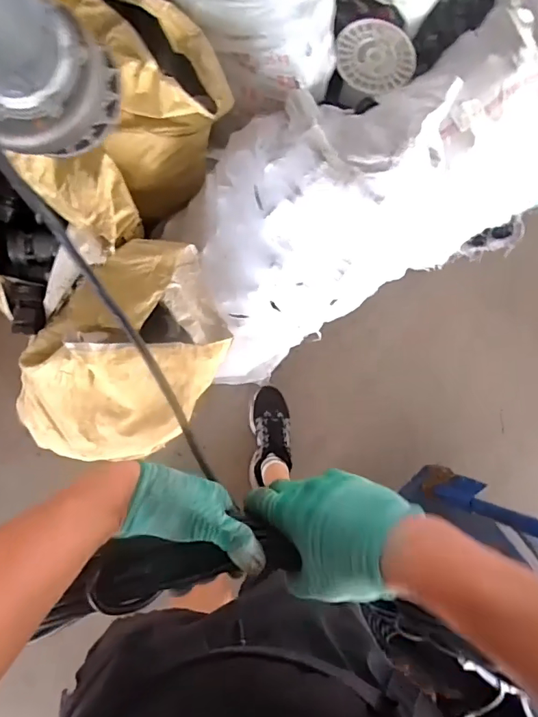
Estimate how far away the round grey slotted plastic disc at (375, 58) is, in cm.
120.4
